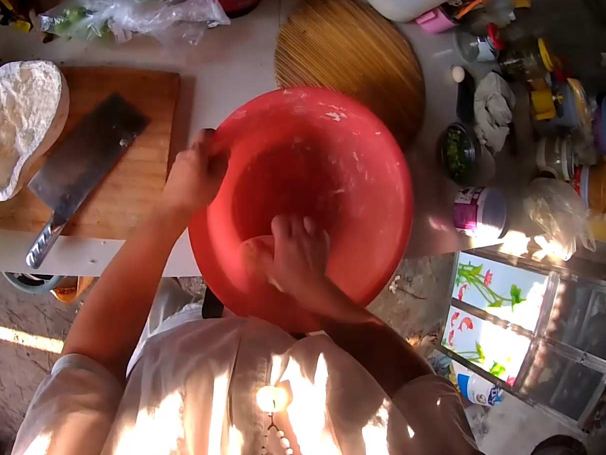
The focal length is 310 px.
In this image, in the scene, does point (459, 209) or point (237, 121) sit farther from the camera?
point (459, 209)

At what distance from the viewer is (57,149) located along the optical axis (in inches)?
13.92

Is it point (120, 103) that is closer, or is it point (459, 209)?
point (120, 103)

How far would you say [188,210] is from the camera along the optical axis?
329mm

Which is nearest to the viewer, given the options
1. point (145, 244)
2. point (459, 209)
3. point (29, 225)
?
point (145, 244)

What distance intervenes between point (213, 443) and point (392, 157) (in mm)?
468

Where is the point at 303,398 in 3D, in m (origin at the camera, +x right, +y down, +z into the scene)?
(0.005, 0.144, 0.232)

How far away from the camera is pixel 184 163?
0.333 meters

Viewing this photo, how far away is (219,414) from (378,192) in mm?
466

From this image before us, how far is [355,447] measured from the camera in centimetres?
19.3

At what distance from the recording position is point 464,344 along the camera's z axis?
1.696 meters

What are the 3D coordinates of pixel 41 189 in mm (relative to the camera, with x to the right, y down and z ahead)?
(-405, -54, 348)

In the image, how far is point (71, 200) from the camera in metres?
0.375

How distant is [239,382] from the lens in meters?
0.228

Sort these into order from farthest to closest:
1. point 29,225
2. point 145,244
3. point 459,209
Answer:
point 459,209
point 29,225
point 145,244

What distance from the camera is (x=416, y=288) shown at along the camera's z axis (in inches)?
72.64

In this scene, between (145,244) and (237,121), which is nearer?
(145,244)

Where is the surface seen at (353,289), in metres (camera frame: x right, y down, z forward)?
(0.089, 0.107, 0.520)

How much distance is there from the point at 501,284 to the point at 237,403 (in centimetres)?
174.6

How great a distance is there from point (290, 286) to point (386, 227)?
0.745 ft

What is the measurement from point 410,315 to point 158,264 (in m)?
1.861

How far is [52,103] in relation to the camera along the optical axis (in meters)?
0.288

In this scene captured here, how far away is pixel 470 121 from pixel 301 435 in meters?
0.886
